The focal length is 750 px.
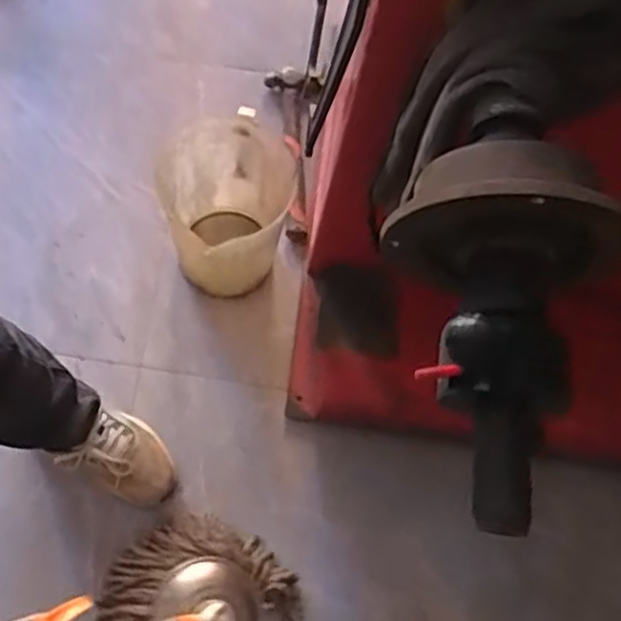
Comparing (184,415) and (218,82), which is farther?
(218,82)

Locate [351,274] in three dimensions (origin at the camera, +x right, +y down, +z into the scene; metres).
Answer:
(0.053, -0.055, 1.099)

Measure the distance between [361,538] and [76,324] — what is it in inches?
20.56

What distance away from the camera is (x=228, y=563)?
102.2 centimetres

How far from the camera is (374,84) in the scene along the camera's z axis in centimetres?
79.0

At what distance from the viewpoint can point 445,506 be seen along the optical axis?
1.09 m

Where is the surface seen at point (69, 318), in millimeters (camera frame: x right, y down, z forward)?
(-383, 12, 1134)

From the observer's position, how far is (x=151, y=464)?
1053mm

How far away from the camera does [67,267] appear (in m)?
1.15

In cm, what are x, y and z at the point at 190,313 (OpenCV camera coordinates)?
(-19.4, 0.3, 116.6)

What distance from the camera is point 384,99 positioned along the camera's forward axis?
0.81 m

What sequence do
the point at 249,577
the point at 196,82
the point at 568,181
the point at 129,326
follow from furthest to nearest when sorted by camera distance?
the point at 196,82 > the point at 129,326 > the point at 249,577 > the point at 568,181

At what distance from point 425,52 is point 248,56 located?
2.132ft

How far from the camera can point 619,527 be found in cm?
113.1

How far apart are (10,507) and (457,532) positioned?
622 mm

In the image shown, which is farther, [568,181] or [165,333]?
[165,333]

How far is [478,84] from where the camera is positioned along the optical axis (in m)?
0.59

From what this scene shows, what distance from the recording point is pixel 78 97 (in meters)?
1.27

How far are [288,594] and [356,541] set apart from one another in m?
0.12

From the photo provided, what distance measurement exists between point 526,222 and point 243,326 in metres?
0.70

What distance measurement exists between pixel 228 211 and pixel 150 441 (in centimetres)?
37.7

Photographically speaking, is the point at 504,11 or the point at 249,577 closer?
the point at 504,11

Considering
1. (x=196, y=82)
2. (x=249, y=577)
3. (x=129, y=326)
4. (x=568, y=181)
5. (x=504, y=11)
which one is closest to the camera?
(x=568, y=181)
